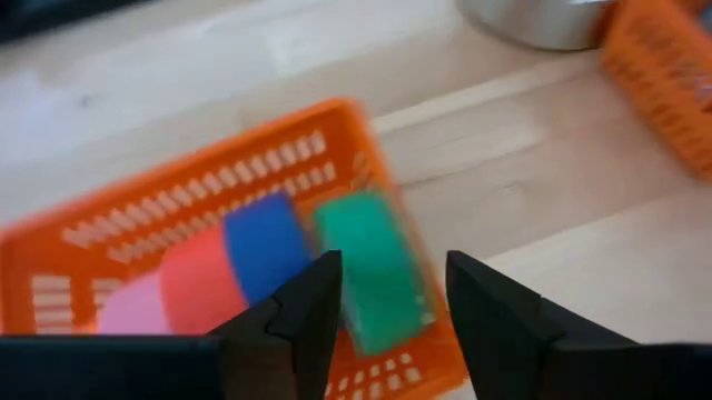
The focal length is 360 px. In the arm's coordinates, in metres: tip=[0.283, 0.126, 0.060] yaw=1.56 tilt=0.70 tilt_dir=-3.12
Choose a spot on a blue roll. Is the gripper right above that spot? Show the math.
Blue roll: pixel (266, 238)
Spot straight below the gripper: (390, 273)
Error right in the image ≈ -0.042 m
Error up in the image ≈ 0.012 m
Image right, in the arm's axes = (cos(yaw), sin(yaw)) = (cos(1.56), sin(1.56)) = (0.011, 1.000)
Image up, in the arm's axes = (-sin(yaw), cos(yaw)) = (-1.000, 0.011)
Move = error right × image right + error up × image up = -0.042 × (0.011, 1.000) + 0.012 × (-1.000, 0.011) = (-0.012, -0.042) m
Target = tip + move = (0.283, 0.126) + (-0.012, -0.042) = (0.271, 0.084) m
Distance to move = √((-0.012)² + (-0.042)²) = 0.044 m
Lined up (within 0.02 m)? 0.044 ≥ 0.02, so no
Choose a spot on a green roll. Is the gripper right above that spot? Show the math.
Green roll: pixel (368, 238)
Spot straight below the gripper: (390, 273)
Error right in the image ≈ -0.007 m
Error up in the image ≈ 0.012 m
Image right, in the arm's axes = (cos(yaw), sin(yaw)) = (cos(1.56), sin(1.56)) = (0.011, 1.000)
Image up, in the arm's axes = (-sin(yaw), cos(yaw)) = (-1.000, 0.011)
Move = error right × image right + error up × image up = -0.007 × (0.011, 1.000) + 0.012 × (-1.000, 0.011) = (-0.012, -0.007) m
Target = tip + move = (0.283, 0.126) + (-0.012, -0.007) = (0.271, 0.119) m
Distance to move = √((-0.012)² + (-0.007)²) = 0.014 m
Lined up (within 0.02 m)? 0.014 < 0.02, so yes
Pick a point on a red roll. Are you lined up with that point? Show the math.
Red roll: pixel (200, 285)
Spot straight below the gripper: (390, 273)
Error right in the image ≈ -0.062 m
Error up in the image ≈ -0.005 m
Image right, in the arm's axes = (cos(yaw), sin(yaw)) = (cos(1.56), sin(1.56)) = (0.011, 1.000)
Image up, in the arm's axes = (-sin(yaw), cos(yaw)) = (-1.000, 0.011)
Move = error right × image right + error up × image up = -0.062 × (0.011, 1.000) + (-0.005) × (-1.000, 0.011) = (0.004, -0.062) m
Target = tip + move = (0.283, 0.126) + (0.004, -0.062) = (0.287, 0.064) m
Distance to move = √(0.004² + (-0.062)²) = 0.062 m
Lined up (within 0.02 m)? 0.062 ≥ 0.02, so no
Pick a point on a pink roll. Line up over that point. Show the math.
Pink roll: pixel (122, 318)
Spot straight below the gripper: (390, 273)
Error right in the image ≈ -0.089 m
Error up in the image ≈ -0.015 m
Image right, in the arm's axes = (cos(yaw), sin(yaw)) = (cos(1.56), sin(1.56)) = (0.011, 1.000)
Image up, in the arm's axes = (-sin(yaw), cos(yaw)) = (-1.000, 0.011)
Move = error right × image right + error up × image up = -0.089 × (0.011, 1.000) + (-0.015) × (-1.000, 0.011) = (0.014, -0.089) m
Target = tip + move = (0.283, 0.126) + (0.014, -0.089) = (0.297, 0.037) m
Distance to move = √(0.014² + (-0.089)²) = 0.090 m
Lined up to begin with (within 0.02 m)? 0.090 ≥ 0.02, so no
